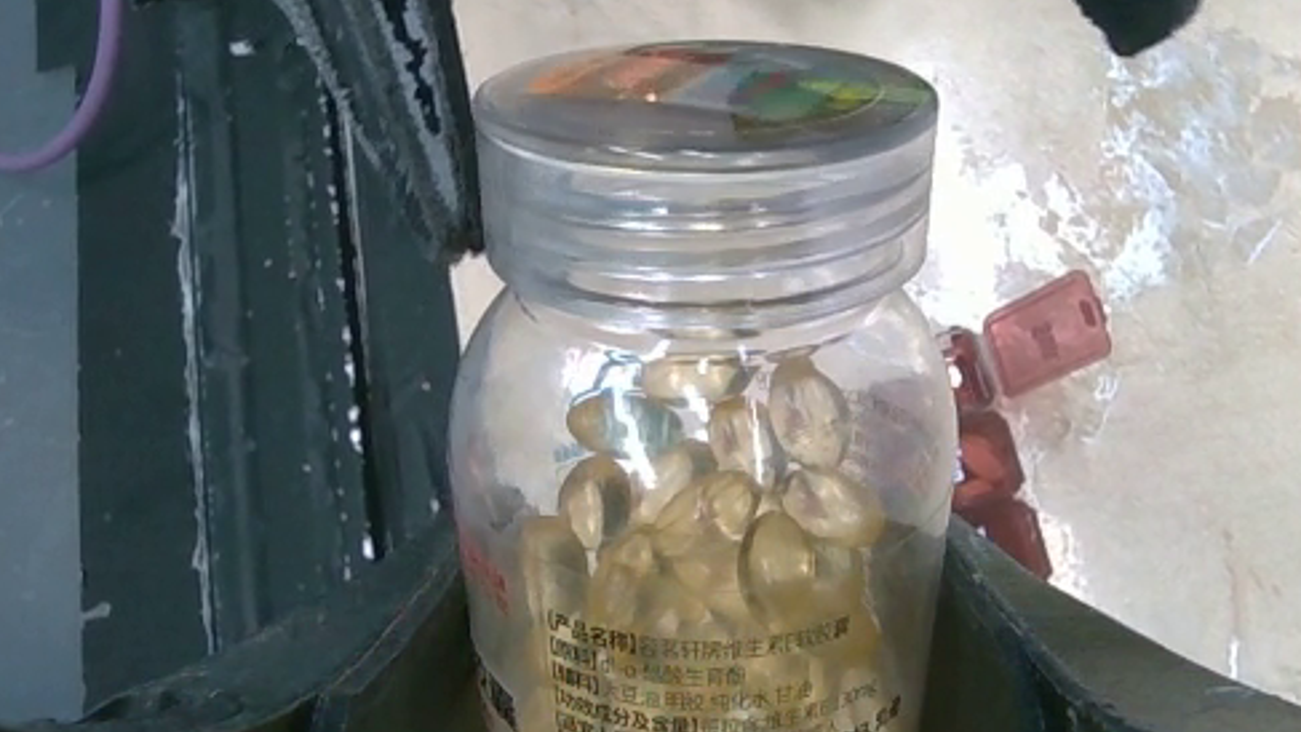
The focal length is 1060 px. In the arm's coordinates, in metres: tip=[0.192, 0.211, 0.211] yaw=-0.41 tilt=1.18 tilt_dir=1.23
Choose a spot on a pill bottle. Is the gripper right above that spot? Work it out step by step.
Pill bottle: at (703, 412)
Going straight down, the gripper lands at: (705, 508)
Error right in the picture ~ 0.011 m
Error up in the picture ~ -0.002 m
Picture right, in the arm's axes = (cos(yaw), sin(yaw)) = (cos(-0.41), sin(-0.41)) = (0.917, -0.399)
Picture up, in the arm's axes = (-sin(yaw), cos(yaw)) = (0.399, 0.917)
Move = error right * picture right + error up * picture up = 0.011 * (0.917, -0.399) + (-0.002) * (0.399, 0.917) = (0.009, -0.006) m
New position = tip + move = (0.192, 0.211) + (0.009, -0.006) = (0.201, 0.205) m
Length of the move = sqrt(0.009**2 + (-0.006)**2) = 0.011 m
Lined up (within 0.02 m)? 0.011 < 0.02, so yes
